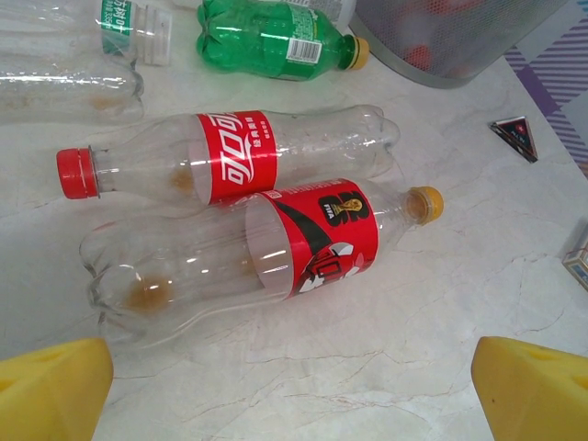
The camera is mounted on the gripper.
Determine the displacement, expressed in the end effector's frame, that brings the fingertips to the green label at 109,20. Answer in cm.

12.7 centimeters left / 8.9 centimeters up / 22.3 centimeters forward

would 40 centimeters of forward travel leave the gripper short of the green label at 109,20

No

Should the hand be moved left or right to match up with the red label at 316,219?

Right

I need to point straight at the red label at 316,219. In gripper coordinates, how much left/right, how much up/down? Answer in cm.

1.6 centimeters right / 2.0 centimeters down

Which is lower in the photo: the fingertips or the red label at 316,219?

The fingertips

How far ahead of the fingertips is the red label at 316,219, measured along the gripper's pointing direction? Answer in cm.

12.5 centimeters

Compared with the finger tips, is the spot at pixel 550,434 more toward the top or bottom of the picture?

Bottom

